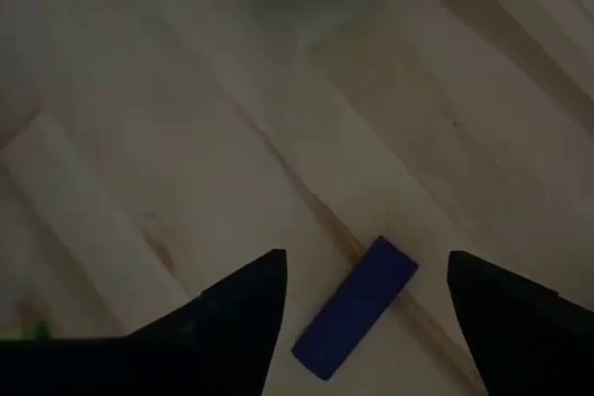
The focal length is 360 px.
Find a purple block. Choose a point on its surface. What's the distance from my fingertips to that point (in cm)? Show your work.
Where the fingertips would meet: at (371, 259), depth ≈ 10.9 cm
Purple block: at (355, 308), depth ≈ 18.6 cm
Ahead = object depth − fingertip depth = 18.6 − 10.9 = 7.7 cm
Right of the fingertips ≈ 0.0 cm
Down from the fingertips ≈ 3.9 cm
Straight-line distance = √(ahead² + right² + down²) = √(7.7² + 0.0² + 3.9²) = 8.6 cm
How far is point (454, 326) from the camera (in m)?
0.184
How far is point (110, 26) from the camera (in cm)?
21.2
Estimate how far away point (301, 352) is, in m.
0.189
